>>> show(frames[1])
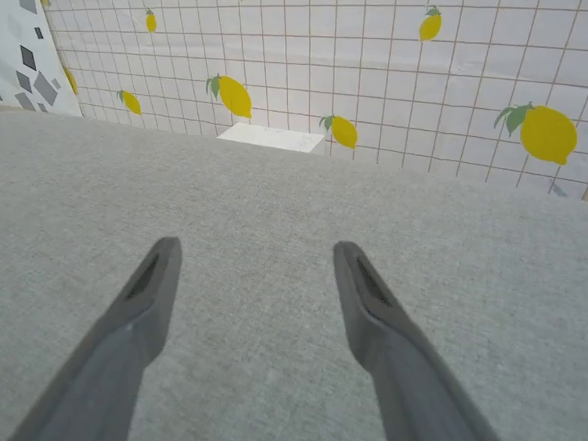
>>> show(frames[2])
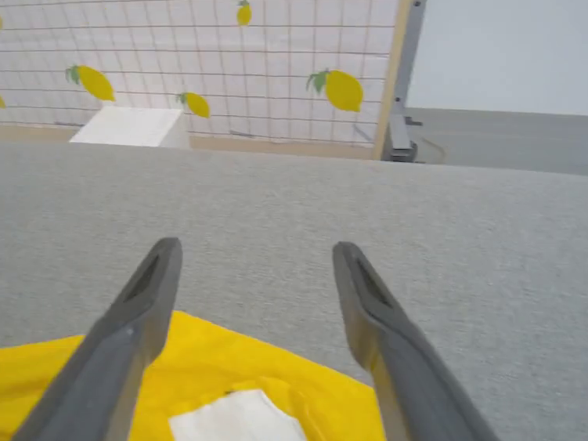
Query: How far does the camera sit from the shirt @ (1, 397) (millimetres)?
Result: 197
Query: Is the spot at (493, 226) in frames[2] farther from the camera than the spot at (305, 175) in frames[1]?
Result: Yes.
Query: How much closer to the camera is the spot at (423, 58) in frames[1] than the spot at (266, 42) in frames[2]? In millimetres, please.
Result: 112
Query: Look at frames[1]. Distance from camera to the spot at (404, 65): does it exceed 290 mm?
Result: Yes.
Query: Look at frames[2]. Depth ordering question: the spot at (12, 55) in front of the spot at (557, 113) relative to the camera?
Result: Yes.
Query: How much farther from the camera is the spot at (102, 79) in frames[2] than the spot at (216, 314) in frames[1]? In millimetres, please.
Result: 728
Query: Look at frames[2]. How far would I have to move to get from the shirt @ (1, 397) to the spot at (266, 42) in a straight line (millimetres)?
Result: 755
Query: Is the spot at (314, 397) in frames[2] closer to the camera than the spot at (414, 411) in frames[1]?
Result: No.
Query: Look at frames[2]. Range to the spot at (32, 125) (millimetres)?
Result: 999
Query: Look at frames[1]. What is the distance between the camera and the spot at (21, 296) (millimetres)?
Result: 160
